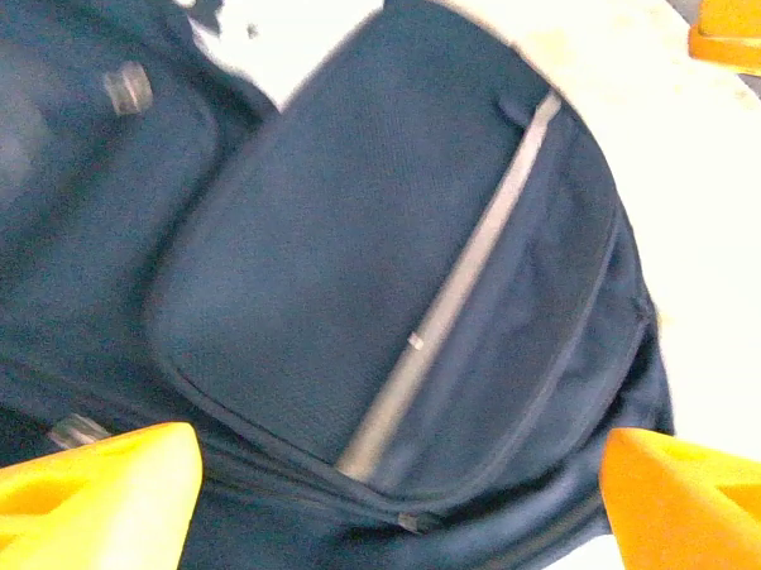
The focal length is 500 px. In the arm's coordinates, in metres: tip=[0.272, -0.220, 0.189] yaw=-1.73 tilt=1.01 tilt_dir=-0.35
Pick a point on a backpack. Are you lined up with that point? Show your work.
Backpack: pixel (374, 279)
Where the gripper would land if lowered vertically: (315, 502)
Offset right in the image ≈ 0.013 m
Offset up in the image ≈ 0.082 m
Image right, in the arm's axes = (cos(yaw), sin(yaw)) = (cos(-1.73), sin(-1.73)) = (-0.159, -0.987)
Image up, in the arm's axes = (-sin(yaw), cos(yaw)) = (0.987, -0.159)
Move = offset right * image right + offset up * image up = 0.013 * (-0.159, -0.987) + 0.082 * (0.987, -0.159) = (0.079, -0.026) m
Goal = tip + move = (0.272, -0.220) + (0.079, -0.026) = (0.351, -0.246) m
Distance to move = sqrt(0.079^2 + (-0.026)^2) = 0.083 m
Lined up (within 0.02 m)? 0.083 >= 0.02, so no
